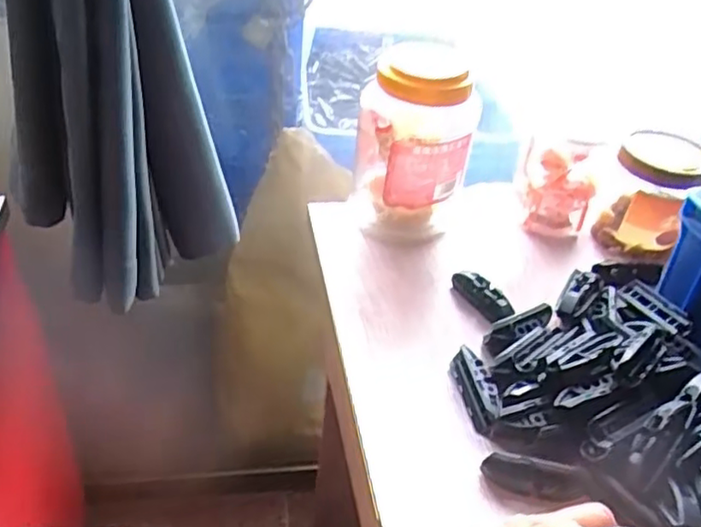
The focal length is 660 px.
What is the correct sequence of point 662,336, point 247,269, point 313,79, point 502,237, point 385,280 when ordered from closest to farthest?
point 662,336 → point 385,280 → point 502,237 → point 247,269 → point 313,79

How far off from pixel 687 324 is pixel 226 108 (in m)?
0.717

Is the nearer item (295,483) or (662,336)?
(662,336)

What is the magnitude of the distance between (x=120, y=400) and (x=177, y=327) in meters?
0.166

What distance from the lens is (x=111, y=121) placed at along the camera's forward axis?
83.9 cm

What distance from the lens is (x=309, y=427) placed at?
1.212 metres

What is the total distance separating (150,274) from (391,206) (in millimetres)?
275

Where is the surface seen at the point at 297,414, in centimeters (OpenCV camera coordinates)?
(-9.6, 27.5, 120.6)

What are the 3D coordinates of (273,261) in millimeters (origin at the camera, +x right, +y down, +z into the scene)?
(-130, -4, 1120)

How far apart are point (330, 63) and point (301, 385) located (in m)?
0.685

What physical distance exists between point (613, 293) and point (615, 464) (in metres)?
0.193

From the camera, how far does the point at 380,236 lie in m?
0.649

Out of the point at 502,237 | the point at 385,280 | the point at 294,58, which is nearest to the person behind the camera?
the point at 385,280

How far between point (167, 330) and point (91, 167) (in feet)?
1.212

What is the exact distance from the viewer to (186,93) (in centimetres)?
67.6

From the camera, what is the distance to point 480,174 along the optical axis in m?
1.182

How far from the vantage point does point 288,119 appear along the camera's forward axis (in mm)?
1084

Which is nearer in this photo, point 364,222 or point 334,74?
point 364,222

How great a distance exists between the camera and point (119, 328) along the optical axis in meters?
1.183

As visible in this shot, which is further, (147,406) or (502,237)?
(147,406)

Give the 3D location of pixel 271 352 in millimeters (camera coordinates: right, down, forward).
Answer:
(-142, 160, 1186)

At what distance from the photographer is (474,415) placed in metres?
0.477

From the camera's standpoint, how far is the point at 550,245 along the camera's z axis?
2.231 ft
